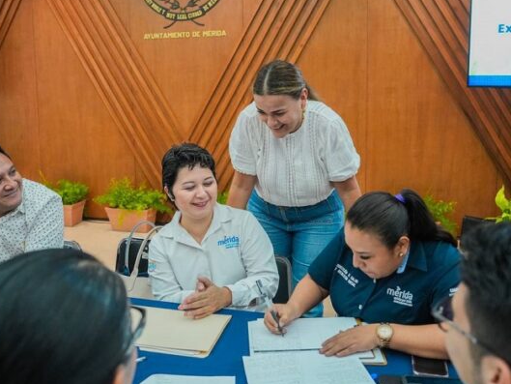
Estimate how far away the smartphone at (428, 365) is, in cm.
134.3
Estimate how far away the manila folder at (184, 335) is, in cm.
153.8
